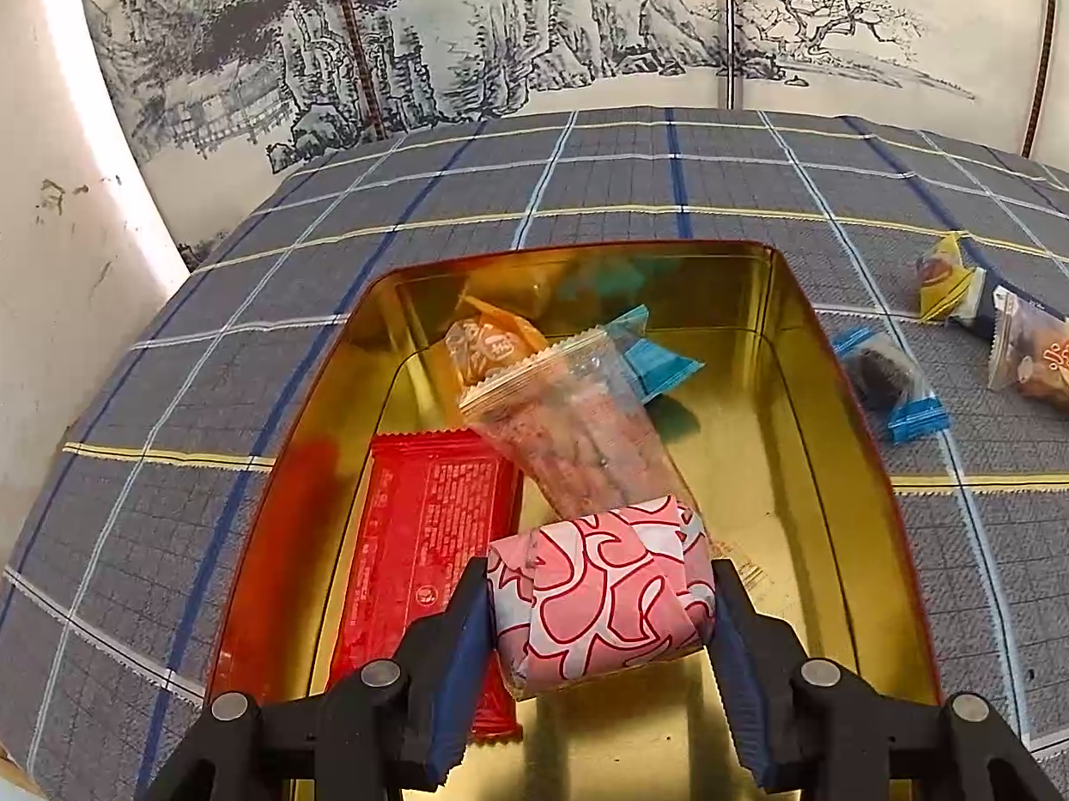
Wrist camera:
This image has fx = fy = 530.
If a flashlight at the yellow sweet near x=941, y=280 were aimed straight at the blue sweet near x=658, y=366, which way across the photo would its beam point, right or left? Left
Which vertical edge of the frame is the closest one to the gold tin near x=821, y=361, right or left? Right
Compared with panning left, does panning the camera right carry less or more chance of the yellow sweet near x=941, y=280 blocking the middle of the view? More
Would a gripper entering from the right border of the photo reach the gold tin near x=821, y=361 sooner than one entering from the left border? Yes
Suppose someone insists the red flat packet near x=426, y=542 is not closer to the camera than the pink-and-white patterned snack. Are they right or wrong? Right
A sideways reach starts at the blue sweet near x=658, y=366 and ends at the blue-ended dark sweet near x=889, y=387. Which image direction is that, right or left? Right
